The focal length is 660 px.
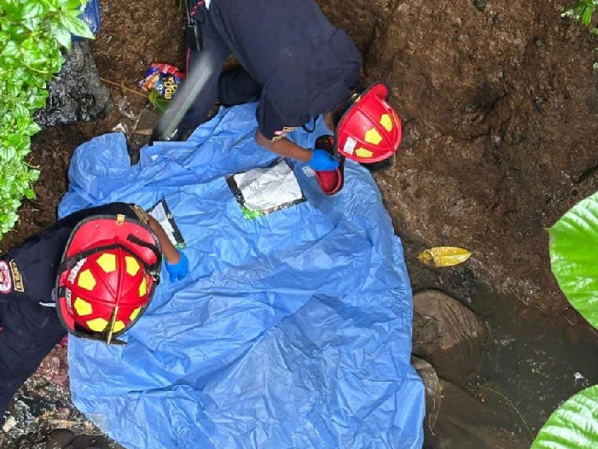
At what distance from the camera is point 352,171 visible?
3.68 meters

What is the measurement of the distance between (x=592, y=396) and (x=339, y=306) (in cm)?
266

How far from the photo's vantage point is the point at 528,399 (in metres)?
3.66

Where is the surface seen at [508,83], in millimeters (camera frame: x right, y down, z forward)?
(1066, -720, 3316)

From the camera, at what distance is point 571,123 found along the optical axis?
3168 millimetres

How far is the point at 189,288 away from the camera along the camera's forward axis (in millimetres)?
3414

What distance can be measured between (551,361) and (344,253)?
4.37 ft

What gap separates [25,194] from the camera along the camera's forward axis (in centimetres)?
216

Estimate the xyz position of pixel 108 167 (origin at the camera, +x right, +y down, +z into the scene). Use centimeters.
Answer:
(-99, -30, 342)

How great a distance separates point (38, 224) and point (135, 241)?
96 centimetres

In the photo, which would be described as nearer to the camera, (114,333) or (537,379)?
(114,333)

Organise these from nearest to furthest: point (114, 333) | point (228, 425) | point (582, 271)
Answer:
point (582, 271)
point (114, 333)
point (228, 425)

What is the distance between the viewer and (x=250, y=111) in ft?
12.0

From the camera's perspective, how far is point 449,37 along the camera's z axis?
3.31 metres

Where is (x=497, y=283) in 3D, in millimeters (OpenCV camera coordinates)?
(1148, 342, 3770)

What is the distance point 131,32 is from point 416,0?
1.47m

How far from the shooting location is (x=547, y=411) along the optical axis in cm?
364

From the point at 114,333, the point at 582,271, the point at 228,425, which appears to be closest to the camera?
the point at 582,271

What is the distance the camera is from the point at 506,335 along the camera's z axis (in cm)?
376

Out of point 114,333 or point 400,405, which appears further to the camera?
point 400,405

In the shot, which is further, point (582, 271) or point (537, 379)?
point (537, 379)

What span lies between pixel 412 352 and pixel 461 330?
12.5 inches

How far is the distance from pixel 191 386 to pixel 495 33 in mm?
2339
